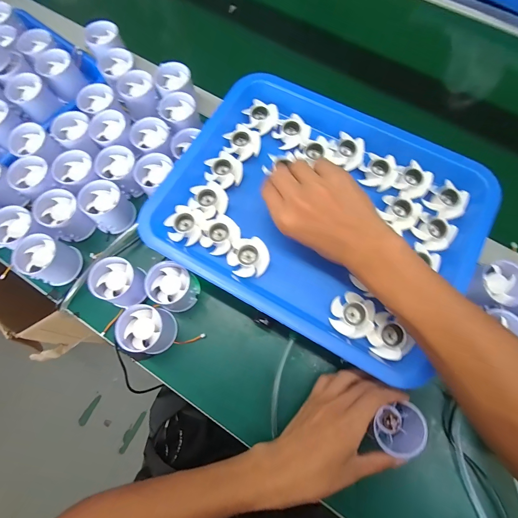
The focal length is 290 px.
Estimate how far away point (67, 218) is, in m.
0.36
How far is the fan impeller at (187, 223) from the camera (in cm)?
32.8
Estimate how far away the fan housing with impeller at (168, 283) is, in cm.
35.9
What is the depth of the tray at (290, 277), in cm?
33.0
